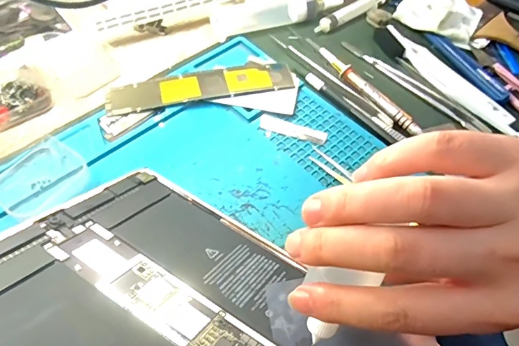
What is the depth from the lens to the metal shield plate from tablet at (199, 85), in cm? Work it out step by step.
Opposite edges: (105, 100), (290, 73)
Real span across the line of sight ≈ 16.7 cm
Span in pixels = √((290 − 105)² + (100 − 73)²) = 187 px
Focal length ≈ 410 px
Distance = focal length × real span / span in pixels = 410 × 16.7 / 187 = 36.6 cm
